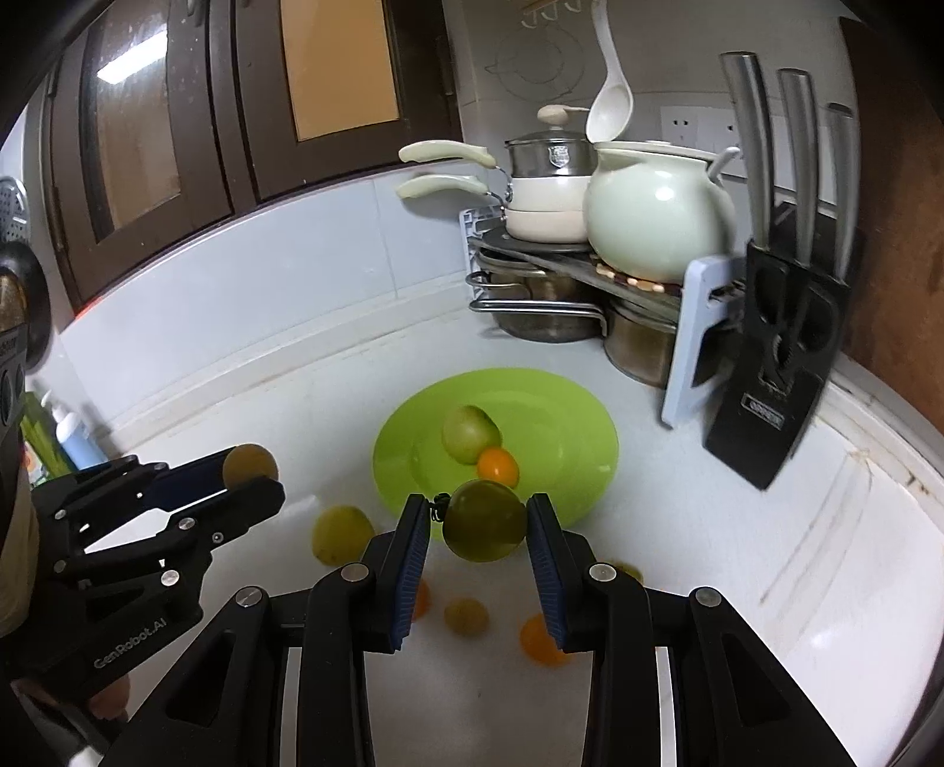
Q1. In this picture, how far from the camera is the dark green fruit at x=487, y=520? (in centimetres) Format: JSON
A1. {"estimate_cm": 11.0}

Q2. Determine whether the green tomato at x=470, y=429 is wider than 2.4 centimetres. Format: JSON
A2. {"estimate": true}

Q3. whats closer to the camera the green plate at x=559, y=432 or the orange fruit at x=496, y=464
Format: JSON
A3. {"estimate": "orange fruit"}

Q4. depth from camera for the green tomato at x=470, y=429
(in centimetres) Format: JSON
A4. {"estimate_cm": 29.8}

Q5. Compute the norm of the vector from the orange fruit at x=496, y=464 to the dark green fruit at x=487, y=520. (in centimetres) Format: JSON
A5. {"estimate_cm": 17.2}

